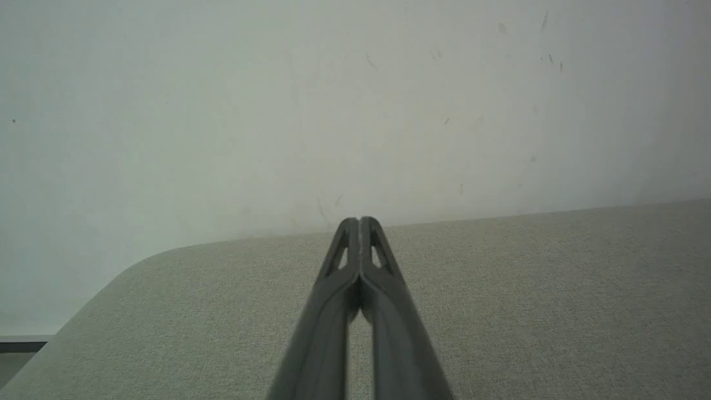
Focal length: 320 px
The distance from the camera to the spot at (x=708, y=329) is 22.3 cm.
The spot at (x=163, y=201) lies at roughly 62.8 cm from the camera.
Between the spot at (x=167, y=393) and the spot at (x=529, y=146), the distance is 59.7 cm.
